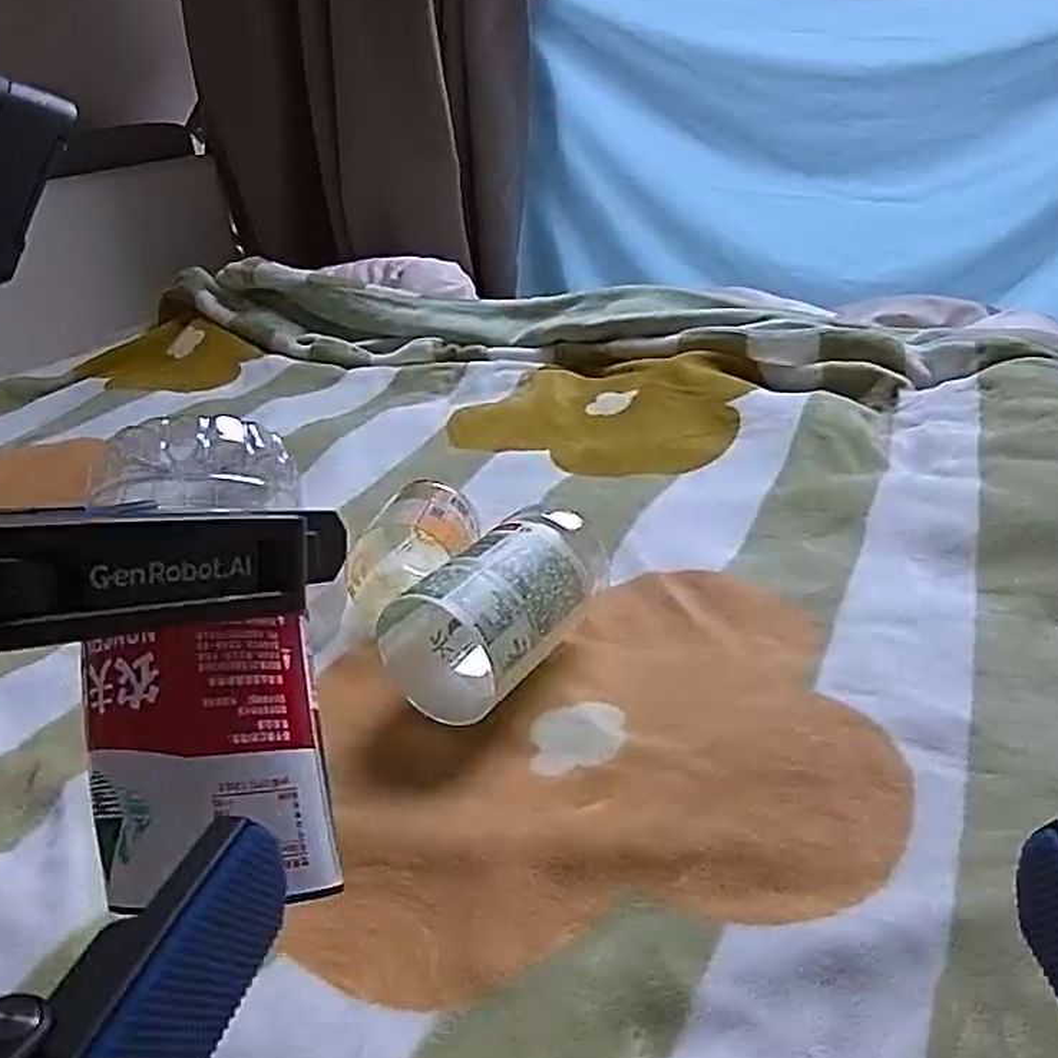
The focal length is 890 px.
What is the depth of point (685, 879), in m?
0.279
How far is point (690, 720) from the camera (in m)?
0.362
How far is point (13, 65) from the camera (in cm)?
88.8
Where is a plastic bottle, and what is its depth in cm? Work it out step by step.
Position in the image: (486, 612)
Endpoints: (457, 557), (533, 667)
Apparent size = sqrt((533 - 457)**2 + (667 - 557)**2) = 134 px
Actual size ~ 5.9 cm
Depth = focal length * actual size / apparent size = 890 * 5.9 / 134 = 39.2 cm
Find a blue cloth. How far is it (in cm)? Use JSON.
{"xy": [804, 108], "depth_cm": 108.0}
